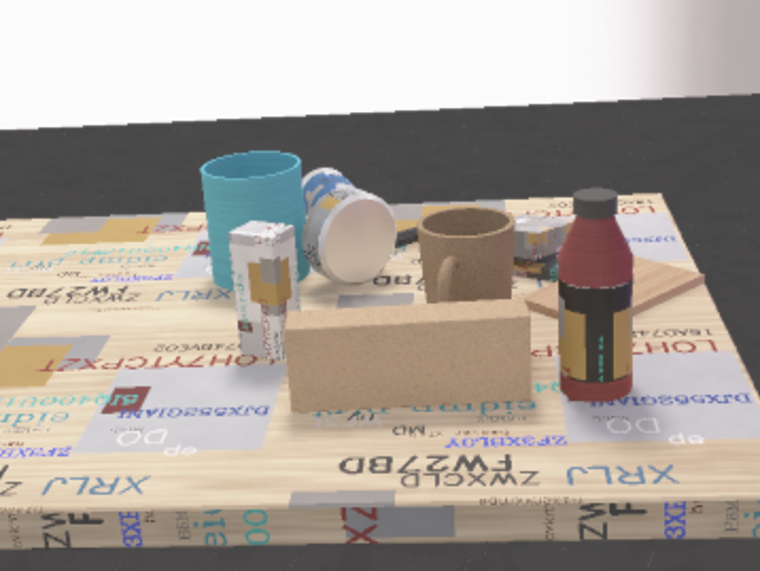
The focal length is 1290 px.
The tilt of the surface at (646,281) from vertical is 90°.
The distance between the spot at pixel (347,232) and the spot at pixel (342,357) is 24 cm.
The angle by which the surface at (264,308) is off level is 90°.
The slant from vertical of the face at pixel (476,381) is 0°.
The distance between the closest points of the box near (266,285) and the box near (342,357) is 6 cm.
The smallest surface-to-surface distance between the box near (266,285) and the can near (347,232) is 10 cm.
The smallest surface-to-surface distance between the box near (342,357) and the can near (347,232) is 19 cm.
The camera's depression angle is 21°.
